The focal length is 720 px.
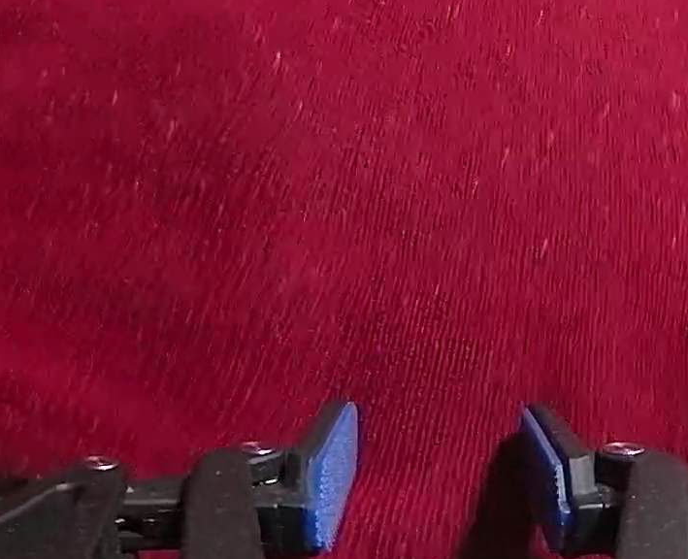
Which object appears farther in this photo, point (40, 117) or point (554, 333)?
point (40, 117)

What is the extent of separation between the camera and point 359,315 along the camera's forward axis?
18.1 centimetres

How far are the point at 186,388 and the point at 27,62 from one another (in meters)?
0.139

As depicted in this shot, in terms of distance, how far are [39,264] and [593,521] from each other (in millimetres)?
161

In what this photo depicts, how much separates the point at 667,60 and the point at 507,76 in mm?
57

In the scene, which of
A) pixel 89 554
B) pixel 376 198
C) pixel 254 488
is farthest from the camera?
pixel 376 198

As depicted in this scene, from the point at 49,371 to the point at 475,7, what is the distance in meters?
0.180

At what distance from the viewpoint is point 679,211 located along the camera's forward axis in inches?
7.41

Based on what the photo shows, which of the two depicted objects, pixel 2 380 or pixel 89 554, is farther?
pixel 2 380

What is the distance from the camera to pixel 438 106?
0.701 feet

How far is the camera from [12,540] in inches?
2.96

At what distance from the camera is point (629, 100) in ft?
0.690

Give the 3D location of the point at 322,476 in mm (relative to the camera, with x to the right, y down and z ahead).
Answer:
(-4, 30, 106)

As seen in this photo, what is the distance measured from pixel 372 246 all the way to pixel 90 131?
98mm

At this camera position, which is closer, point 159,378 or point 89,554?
point 89,554

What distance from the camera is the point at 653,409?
16.2cm

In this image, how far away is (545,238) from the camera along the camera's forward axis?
0.188m

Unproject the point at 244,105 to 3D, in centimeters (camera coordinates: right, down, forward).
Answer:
(-3.1, -5.3, 21.6)

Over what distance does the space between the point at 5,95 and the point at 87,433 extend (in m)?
0.126

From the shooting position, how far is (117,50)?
23.2cm

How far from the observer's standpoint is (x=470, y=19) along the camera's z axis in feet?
0.765

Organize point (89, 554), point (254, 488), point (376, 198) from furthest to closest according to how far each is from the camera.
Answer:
point (376, 198) → point (254, 488) → point (89, 554)

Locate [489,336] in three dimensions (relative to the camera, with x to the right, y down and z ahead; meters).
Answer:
(0.036, 0.014, 0.176)
